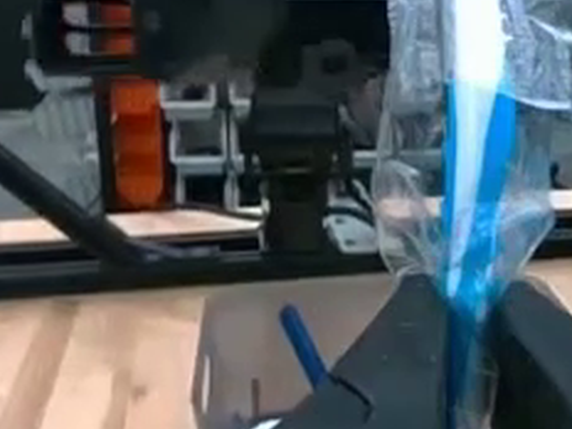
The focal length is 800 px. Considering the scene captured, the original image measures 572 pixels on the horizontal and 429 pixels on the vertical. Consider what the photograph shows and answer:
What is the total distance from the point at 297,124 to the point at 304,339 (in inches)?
8.12

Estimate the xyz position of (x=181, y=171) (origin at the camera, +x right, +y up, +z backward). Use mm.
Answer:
(-305, 132, -2428)

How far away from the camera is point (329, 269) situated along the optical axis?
0.663 meters

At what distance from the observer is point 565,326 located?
3.32 inches

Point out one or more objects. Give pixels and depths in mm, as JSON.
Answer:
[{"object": "wrapped blue toothbrush", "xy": [467, 94], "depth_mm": 102}]

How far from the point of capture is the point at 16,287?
2.121 feet

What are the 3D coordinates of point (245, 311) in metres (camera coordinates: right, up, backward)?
(-0.022, -0.055, -0.465)

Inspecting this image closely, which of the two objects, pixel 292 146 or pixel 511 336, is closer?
pixel 511 336

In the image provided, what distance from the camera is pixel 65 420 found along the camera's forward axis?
49.2 cm

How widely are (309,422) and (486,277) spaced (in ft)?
0.130

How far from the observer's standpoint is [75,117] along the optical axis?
282.3cm

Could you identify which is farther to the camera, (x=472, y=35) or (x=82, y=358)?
(x=82, y=358)

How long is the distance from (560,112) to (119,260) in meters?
0.572

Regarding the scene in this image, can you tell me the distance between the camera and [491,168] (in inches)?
3.87

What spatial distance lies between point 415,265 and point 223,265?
1.814 feet

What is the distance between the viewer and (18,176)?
24.38 inches

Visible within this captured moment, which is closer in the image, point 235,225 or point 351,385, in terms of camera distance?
point 351,385

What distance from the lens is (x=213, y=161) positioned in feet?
7.813
